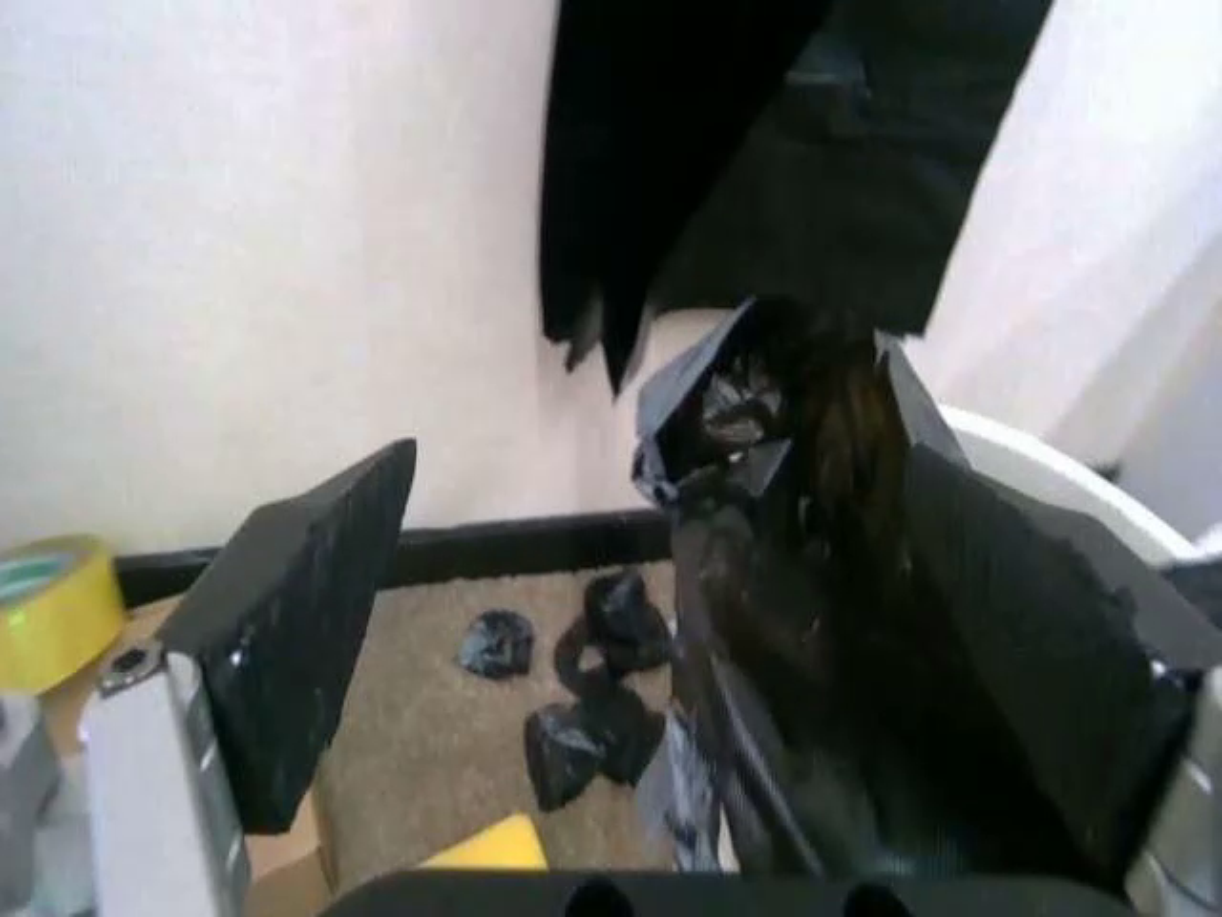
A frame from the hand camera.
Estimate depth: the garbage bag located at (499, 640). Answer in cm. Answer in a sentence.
The garbage bag located at (499, 640) appears at a camera distance of 53.6 cm.
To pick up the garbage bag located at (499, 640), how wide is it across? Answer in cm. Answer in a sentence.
Width-wise, the garbage bag located at (499, 640) comes in at 5.7 cm.
